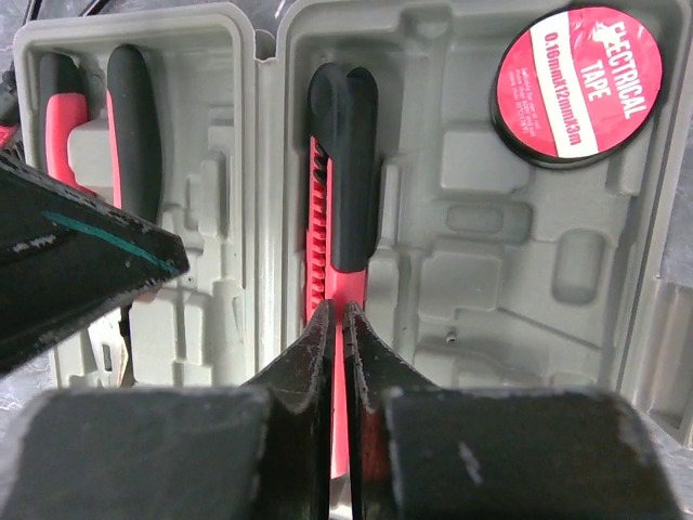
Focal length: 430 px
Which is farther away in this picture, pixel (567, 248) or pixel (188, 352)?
Pixel (188, 352).
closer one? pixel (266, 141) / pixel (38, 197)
Pixel (38, 197).
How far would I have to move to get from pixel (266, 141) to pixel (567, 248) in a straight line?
11.1 centimetres.
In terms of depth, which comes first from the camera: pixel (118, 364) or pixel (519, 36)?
Pixel (519, 36).
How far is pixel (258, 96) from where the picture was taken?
15.2 centimetres.
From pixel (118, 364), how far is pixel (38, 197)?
12.3 centimetres.
